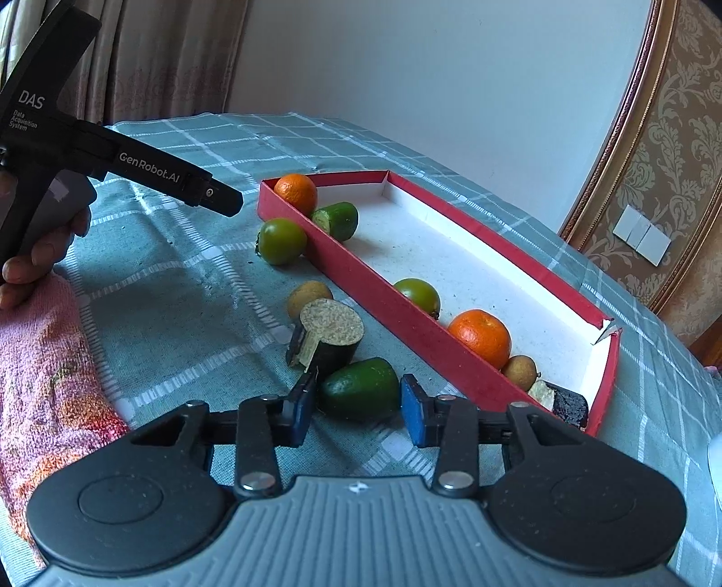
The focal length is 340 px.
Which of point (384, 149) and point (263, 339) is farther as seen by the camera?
point (384, 149)

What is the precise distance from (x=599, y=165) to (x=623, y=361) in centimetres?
57.3

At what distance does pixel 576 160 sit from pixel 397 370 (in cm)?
81.5

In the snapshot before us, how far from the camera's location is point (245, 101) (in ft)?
3.406

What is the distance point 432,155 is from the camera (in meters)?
0.873

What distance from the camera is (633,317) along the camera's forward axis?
408 millimetres

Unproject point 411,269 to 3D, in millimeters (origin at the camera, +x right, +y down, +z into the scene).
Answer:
(46, -27, 289)

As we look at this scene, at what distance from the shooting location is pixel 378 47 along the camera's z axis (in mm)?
789

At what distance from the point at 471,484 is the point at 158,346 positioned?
16.6cm

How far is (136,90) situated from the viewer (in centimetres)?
72.6

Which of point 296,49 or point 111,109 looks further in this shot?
point 296,49

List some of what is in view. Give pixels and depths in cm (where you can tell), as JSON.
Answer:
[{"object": "dark green fruit", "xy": [361, 393], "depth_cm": 14.9}, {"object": "red box", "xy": [375, 289], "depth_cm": 21.4}, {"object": "small brown fruit", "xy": [520, 370], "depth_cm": 19.2}, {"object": "green tomato", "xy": [418, 294], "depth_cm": 21.1}, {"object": "pink patterned towel", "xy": [45, 375]}]

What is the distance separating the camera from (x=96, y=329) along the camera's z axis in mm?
149

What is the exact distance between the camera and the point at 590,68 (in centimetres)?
53.8

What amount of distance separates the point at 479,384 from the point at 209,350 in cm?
15.2

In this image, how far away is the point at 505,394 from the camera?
0.171m

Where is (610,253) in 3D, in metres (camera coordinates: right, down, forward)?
(0.657, -0.125, 0.692)
